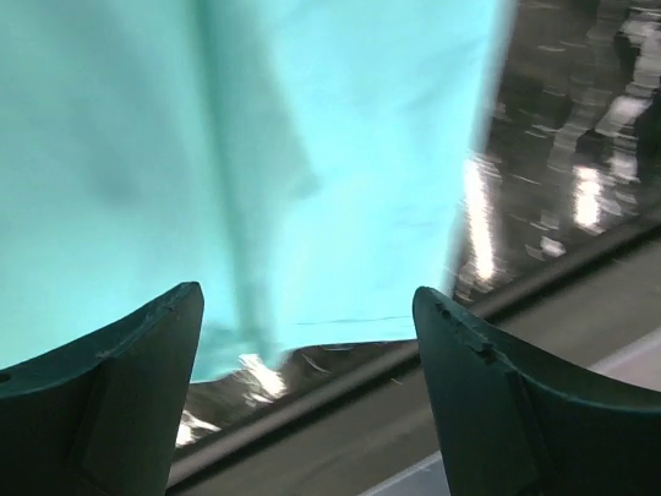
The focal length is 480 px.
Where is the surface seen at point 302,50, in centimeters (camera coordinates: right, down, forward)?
(-1.0, -6.9, 16.5)

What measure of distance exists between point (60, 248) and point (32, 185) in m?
0.027

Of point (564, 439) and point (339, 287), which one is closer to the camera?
point (564, 439)

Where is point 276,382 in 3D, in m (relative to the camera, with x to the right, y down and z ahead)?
(-0.031, 0.076, 0.270)

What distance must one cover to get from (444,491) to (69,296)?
389 millimetres

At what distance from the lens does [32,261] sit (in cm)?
17.4

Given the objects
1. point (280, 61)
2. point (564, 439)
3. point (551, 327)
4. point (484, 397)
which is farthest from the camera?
point (551, 327)

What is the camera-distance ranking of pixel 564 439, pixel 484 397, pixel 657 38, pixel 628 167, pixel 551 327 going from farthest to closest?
pixel 551 327 → pixel 628 167 → pixel 657 38 → pixel 484 397 → pixel 564 439

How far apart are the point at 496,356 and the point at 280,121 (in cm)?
12.1

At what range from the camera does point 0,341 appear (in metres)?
0.188

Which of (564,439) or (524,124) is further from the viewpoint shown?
(524,124)

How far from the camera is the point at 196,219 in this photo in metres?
0.190

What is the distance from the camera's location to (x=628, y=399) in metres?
0.070

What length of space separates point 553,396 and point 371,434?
28.6 centimetres

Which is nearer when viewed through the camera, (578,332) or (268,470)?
(268,470)

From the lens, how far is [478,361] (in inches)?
3.82

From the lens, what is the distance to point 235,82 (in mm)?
164

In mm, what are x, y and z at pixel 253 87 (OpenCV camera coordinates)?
(-27, -57, 167)

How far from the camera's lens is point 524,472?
0.077 m

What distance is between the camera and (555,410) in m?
0.067

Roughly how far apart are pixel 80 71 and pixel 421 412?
29.9 cm

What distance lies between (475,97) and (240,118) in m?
0.102

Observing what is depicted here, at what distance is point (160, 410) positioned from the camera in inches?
4.44
